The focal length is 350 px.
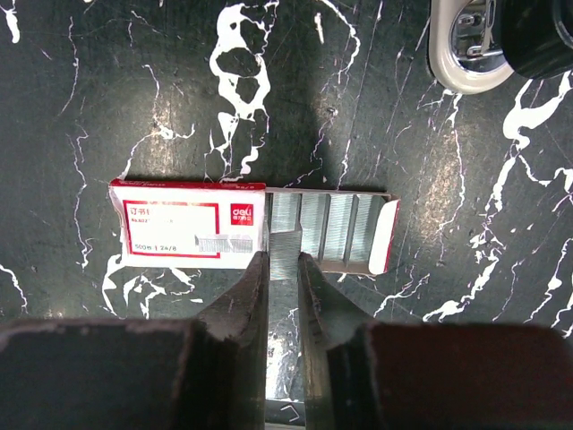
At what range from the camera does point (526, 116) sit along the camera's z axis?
0.155 m

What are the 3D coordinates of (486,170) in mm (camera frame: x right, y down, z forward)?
(92, -23, 163)

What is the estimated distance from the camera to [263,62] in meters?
0.145

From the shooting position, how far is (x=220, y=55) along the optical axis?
14.3cm

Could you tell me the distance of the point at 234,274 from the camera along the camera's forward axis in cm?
18.0

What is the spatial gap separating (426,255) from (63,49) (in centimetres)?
18.8

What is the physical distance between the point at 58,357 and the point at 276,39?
140mm

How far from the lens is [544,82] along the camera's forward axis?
0.150m

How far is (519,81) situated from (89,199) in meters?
0.200

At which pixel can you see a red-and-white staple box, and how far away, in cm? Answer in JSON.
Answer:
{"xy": [192, 225], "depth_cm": 15.7}

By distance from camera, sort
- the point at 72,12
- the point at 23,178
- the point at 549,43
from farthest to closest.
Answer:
1. the point at 23,178
2. the point at 72,12
3. the point at 549,43

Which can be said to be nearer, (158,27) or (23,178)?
(158,27)

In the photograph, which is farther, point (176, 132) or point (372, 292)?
point (372, 292)

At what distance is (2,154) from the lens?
0.508 ft

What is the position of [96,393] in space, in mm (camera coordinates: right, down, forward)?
(-17, 15, 30)

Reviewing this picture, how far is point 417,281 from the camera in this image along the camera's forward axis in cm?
18.4

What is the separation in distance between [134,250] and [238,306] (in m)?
0.093

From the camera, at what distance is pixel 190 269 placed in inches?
7.00
